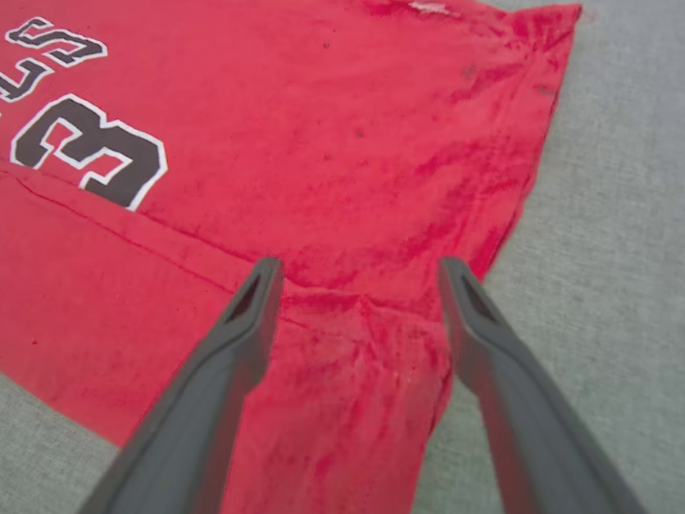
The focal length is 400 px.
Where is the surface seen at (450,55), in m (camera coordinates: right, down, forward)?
(0.054, -0.101, 0.195)

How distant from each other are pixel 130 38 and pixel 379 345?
0.215 metres

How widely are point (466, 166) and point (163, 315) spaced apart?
13.5 centimetres

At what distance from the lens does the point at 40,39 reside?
0.723 feet

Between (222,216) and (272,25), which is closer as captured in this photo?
(222,216)

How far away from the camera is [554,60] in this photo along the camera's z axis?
18.7 cm

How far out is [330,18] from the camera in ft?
0.703

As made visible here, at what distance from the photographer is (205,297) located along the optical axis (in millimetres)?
153

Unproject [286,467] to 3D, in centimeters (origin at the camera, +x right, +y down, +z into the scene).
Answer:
(-1.8, 6.7, 13.0)

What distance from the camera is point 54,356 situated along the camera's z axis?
150mm

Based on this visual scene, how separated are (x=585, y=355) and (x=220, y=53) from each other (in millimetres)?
218

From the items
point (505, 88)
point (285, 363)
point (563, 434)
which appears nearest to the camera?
point (563, 434)

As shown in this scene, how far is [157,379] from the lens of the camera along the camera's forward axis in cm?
14.4

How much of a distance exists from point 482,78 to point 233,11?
0.145 meters

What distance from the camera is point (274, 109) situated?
188 millimetres

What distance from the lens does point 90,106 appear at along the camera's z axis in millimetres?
195

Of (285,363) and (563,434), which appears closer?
(563,434)

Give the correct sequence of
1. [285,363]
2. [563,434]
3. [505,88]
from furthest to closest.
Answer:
[505,88]
[285,363]
[563,434]

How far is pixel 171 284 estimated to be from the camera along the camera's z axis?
0.513 feet

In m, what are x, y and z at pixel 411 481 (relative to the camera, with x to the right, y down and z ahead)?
(0.022, 0.072, 0.128)

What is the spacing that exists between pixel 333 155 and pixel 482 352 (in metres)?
0.120

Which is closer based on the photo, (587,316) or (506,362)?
(506,362)

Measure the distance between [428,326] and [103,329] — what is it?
0.398ft
